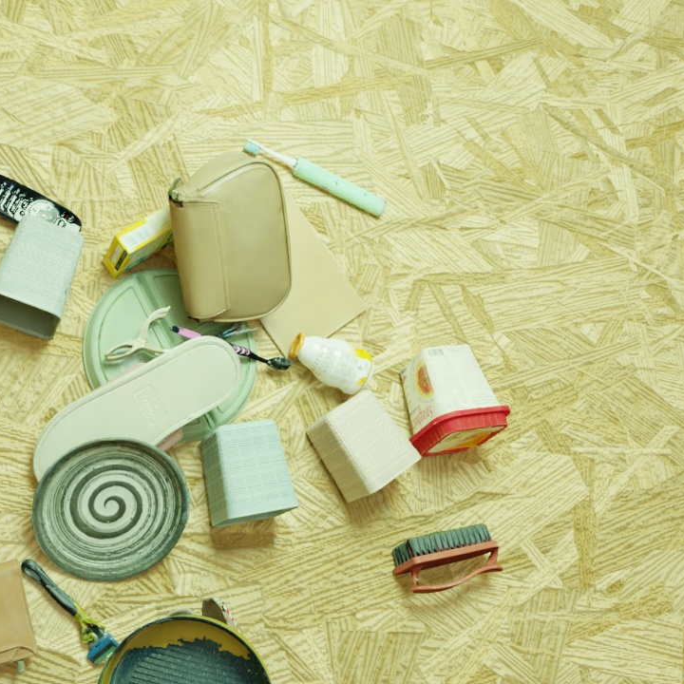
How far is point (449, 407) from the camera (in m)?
1.110
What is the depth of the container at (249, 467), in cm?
105.5
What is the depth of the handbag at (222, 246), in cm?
106.4
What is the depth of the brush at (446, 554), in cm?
112.6
